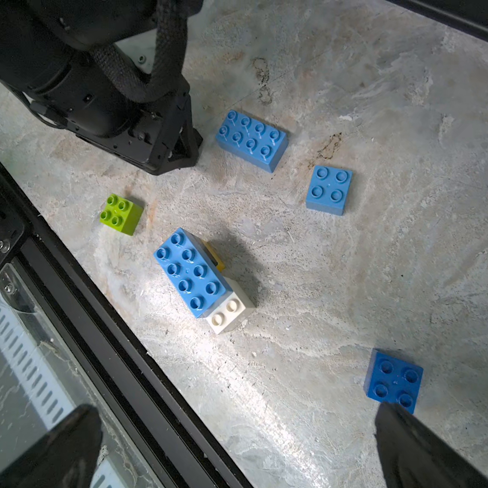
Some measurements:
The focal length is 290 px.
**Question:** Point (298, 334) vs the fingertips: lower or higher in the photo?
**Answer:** Point (298, 334) is higher in the photo.

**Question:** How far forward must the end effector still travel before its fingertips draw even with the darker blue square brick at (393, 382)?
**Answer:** 87 mm or so.

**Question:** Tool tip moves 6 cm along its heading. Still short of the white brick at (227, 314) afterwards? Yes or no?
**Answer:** yes

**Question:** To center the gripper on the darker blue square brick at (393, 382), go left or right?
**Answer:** Right.

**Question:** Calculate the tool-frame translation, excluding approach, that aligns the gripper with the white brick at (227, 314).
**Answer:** The gripper should go 6 mm left and 55 mm down.

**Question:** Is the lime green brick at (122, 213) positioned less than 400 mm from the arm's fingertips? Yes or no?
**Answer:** yes

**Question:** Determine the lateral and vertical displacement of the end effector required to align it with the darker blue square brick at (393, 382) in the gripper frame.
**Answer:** Shift 115 mm right and 83 mm down.

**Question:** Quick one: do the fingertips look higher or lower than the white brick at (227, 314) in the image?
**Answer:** The fingertips are lower in the image.

